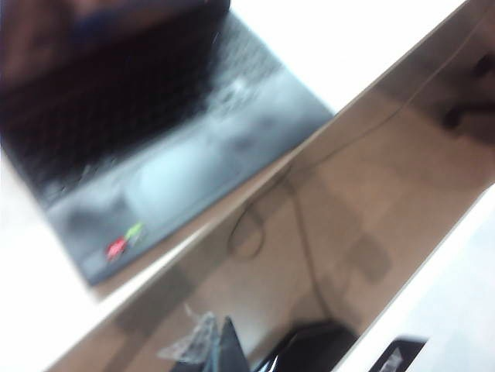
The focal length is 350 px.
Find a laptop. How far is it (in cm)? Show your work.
Location: (143, 108)
Edges: (16, 167), (233, 15)
Size in pixels = sqrt((233 - 16)^2 + (167 - 15)^2) = 265 px
Physical size ≈ 35.4 cm
Depth = focal length * physical size / size in pixels = 350 * 35.4 / 265 = 46.8 cm
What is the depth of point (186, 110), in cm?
44.1
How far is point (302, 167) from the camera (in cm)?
133.0
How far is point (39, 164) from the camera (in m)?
0.384
